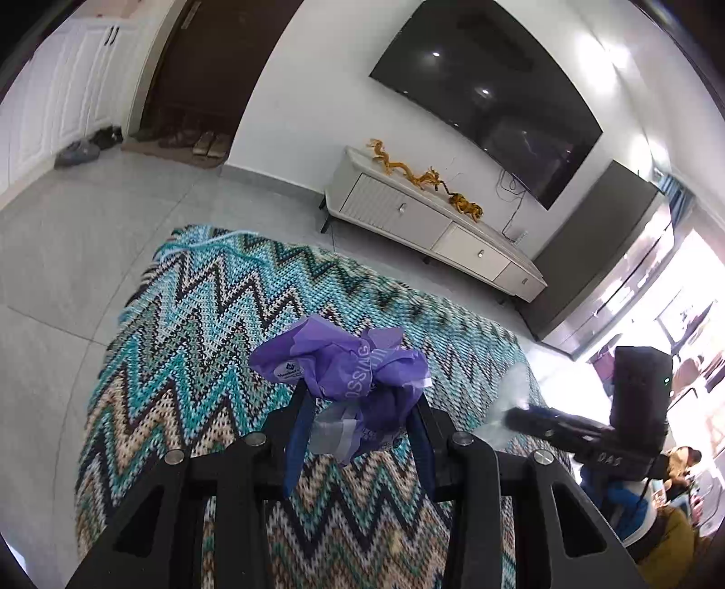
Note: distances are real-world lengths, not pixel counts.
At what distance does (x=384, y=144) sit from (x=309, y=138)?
393 millimetres

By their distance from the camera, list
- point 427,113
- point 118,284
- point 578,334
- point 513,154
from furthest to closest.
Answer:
point 578,334, point 513,154, point 427,113, point 118,284

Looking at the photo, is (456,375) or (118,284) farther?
(118,284)

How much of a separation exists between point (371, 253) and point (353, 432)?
140.1cm

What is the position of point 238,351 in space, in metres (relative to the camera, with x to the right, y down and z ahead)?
(-0.092, 0.028, 0.201)

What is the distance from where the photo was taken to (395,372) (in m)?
0.10

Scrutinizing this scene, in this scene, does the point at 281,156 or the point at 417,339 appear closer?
the point at 417,339

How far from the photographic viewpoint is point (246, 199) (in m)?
1.25

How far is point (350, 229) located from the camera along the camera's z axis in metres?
1.53

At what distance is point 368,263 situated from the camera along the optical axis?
1370 millimetres

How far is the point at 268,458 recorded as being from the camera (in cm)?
7.0

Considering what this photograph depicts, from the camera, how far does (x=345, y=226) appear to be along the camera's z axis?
1522mm

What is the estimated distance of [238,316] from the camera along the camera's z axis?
0.22m

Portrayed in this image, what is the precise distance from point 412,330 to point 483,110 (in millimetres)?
1506

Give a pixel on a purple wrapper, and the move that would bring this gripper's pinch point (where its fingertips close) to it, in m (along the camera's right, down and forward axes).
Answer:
[357, 376], offset (0.000, -0.012, -0.027)

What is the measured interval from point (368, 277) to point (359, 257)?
105.1cm

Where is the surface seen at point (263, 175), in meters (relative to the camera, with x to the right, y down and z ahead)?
(-0.524, -0.777, 1.340)

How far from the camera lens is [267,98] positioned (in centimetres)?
101.9
